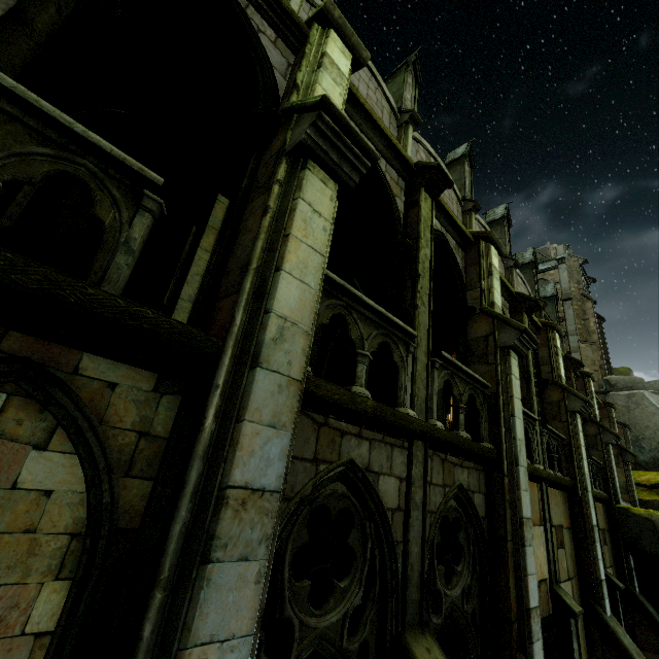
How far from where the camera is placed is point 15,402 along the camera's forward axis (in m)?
2.03

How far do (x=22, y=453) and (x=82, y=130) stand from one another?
7.71 ft

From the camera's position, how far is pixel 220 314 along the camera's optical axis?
318 centimetres

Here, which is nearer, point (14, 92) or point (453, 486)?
point (14, 92)

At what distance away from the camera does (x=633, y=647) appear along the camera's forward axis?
332 inches

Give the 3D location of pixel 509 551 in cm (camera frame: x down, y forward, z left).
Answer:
(380, 564, -308)

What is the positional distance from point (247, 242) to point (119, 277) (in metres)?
1.25

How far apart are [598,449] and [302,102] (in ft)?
59.5

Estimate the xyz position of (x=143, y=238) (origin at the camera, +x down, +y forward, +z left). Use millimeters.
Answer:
(-788, 2848, 1606)

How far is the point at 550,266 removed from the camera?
34312mm

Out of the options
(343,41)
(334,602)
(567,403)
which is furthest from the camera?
(567,403)

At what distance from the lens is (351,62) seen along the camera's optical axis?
538cm

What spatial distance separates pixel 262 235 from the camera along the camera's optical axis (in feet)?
10.3

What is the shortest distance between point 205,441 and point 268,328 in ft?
3.21

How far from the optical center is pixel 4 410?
1.99 meters

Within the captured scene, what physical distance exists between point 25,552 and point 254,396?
61.9 inches

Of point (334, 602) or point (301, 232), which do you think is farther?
point (334, 602)

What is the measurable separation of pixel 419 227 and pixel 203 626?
6.24 metres

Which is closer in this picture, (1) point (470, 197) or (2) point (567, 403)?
(2) point (567, 403)

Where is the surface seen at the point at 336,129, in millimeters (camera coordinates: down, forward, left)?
(-2112, 3475, -71)

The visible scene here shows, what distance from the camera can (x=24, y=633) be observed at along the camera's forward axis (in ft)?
6.15

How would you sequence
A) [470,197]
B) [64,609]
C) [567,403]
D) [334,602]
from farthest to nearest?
[470,197]
[567,403]
[334,602]
[64,609]

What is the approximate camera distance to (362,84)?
41.1ft
